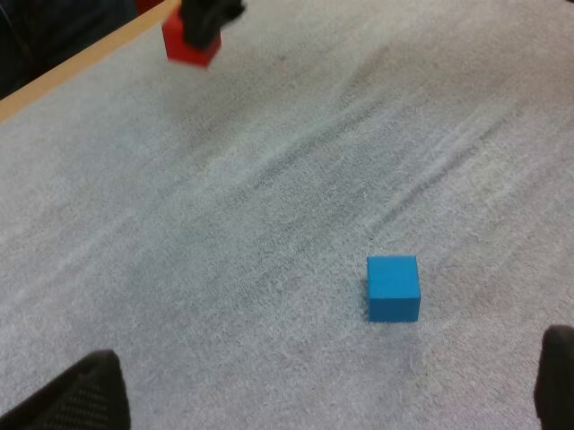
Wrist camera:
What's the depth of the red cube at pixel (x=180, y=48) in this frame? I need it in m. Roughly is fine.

Somewhere near 0.50 m.

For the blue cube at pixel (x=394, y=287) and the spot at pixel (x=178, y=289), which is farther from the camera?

The spot at pixel (x=178, y=289) is further.

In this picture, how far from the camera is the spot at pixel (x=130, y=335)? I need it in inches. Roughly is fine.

Maybe 18 in.

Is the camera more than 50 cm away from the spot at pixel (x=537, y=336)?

no

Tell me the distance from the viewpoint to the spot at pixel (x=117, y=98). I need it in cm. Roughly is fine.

64 cm or so.

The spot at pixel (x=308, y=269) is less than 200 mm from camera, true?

no

